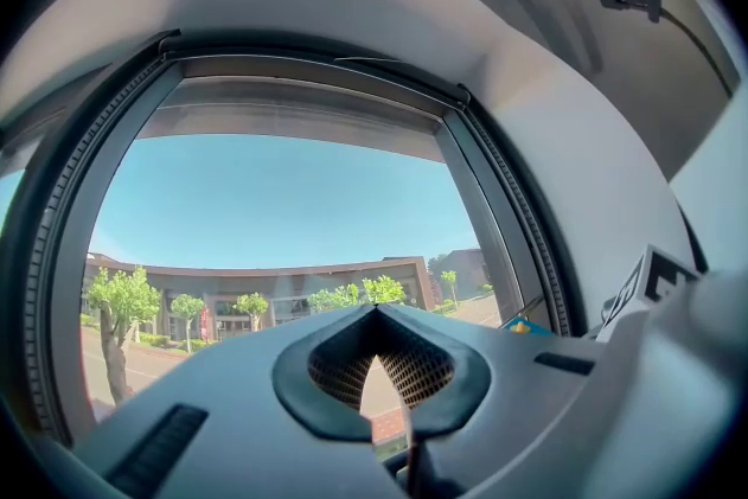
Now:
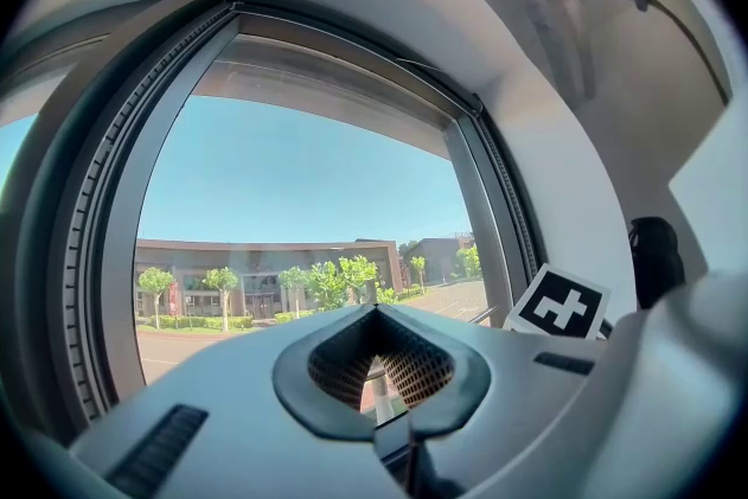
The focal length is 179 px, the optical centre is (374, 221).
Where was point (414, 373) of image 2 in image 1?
on the gripper
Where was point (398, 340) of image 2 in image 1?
on the gripper
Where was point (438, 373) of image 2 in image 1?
on the gripper
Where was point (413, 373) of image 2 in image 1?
on the gripper
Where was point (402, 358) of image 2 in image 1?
on the gripper
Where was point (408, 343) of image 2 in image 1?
on the gripper
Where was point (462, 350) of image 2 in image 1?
on the gripper
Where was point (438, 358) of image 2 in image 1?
on the gripper
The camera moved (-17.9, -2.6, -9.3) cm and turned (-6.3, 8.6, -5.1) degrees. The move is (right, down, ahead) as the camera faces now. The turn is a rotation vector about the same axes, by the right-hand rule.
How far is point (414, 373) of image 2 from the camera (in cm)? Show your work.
Same point in image 1: it moves with the camera, so can't triangulate
Depth ≈ 7.1 cm
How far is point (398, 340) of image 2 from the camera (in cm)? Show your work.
Same point in image 1: it moves with the camera, so can't triangulate
Depth ≈ 8.1 cm
